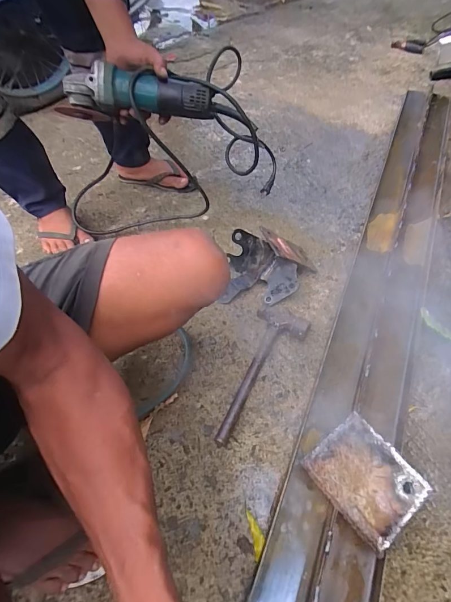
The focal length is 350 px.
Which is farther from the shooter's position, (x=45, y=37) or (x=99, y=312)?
(x=45, y=37)

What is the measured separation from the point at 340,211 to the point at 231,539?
0.714m

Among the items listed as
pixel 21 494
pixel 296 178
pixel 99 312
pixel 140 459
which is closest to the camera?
pixel 140 459

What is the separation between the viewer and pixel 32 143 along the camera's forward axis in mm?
772

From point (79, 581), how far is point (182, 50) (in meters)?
1.806

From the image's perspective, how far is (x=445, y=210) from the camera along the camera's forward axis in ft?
2.586

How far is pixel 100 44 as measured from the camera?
2.152 ft

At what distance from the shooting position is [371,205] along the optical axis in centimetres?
83.3

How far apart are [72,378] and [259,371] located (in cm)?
37.3

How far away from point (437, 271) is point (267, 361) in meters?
0.421

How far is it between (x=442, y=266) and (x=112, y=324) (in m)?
0.677

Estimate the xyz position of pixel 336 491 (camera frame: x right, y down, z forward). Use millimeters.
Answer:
(156, 265, 478)

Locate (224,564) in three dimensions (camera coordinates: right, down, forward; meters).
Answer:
(0.001, 0.360, 0.484)

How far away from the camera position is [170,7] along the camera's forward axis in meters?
1.674

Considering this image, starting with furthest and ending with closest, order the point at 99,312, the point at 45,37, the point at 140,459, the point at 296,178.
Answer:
the point at 45,37 → the point at 296,178 → the point at 99,312 → the point at 140,459

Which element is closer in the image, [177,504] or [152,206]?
[177,504]

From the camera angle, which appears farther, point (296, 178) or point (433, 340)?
point (296, 178)

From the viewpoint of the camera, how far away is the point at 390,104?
3.509 ft

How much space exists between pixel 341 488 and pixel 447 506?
0.574 ft

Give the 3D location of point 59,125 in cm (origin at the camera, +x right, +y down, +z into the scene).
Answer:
(-58.2, -62.0, 126.9)

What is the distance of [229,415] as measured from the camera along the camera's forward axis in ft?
1.871

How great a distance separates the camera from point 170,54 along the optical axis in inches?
58.30

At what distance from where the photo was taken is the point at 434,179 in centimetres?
82.6
